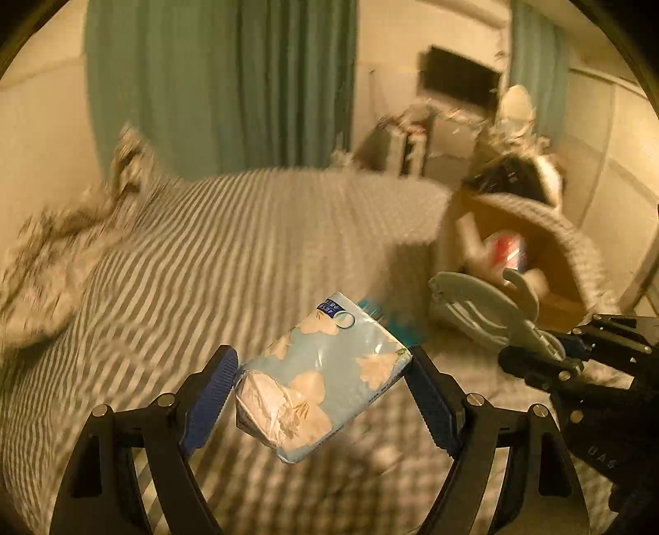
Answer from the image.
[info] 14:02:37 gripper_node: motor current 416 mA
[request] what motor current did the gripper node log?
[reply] the gripper node logged a motor current of 416 mA.
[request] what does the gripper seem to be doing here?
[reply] it seems to be picking up or moving a small flowery pack over a bed.
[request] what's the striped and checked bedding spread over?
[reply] the bed
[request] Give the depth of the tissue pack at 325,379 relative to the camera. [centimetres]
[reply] 10.0 cm
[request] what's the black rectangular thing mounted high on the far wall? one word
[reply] tv
